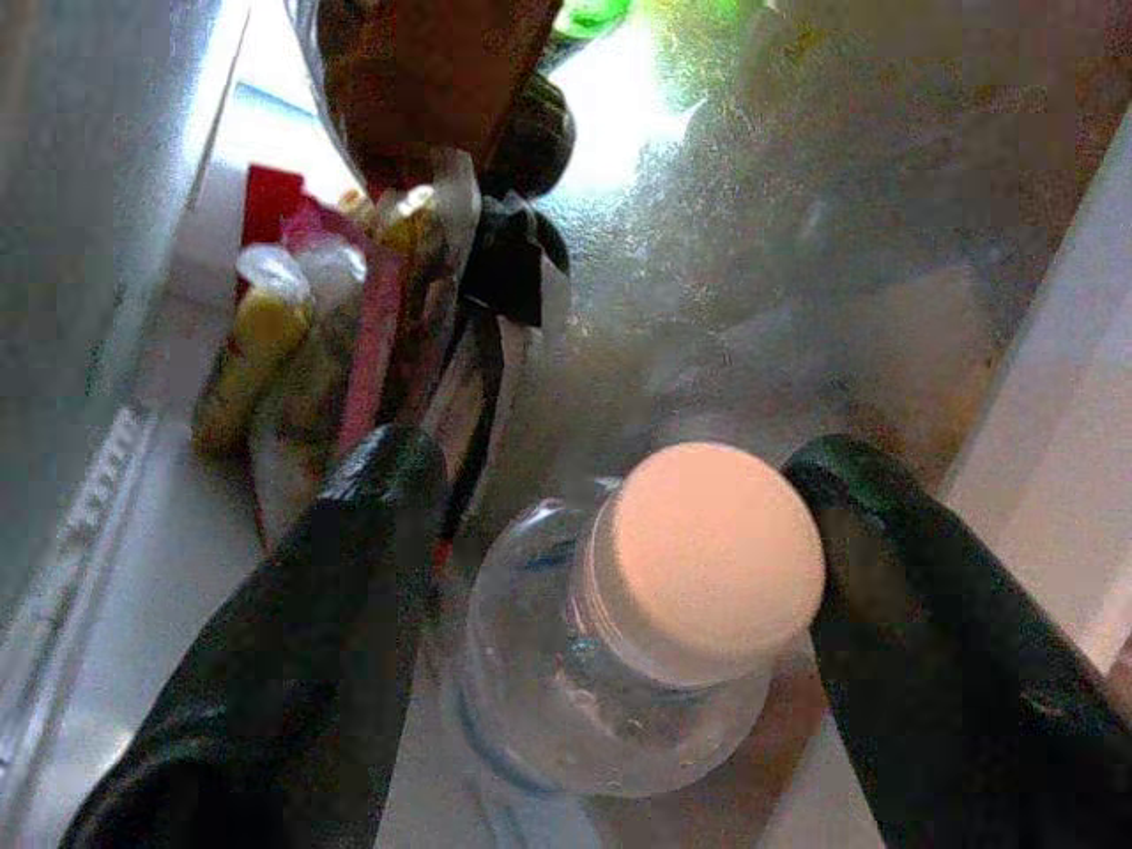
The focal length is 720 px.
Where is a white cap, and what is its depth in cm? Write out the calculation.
Location: (701, 575)
Endpoints: (619, 654), (784, 481)
Size in the image = √((784 − 619)² + (654 − 481)²) = 239 px
Actual size ≈ 2.9 cm
Distance from the camera = focal length × actual size ÷ size in the image = 720 × 2.9 ÷ 239 = 8.7 cm
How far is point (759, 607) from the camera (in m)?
0.080
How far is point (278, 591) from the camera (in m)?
0.067
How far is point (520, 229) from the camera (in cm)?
28.6
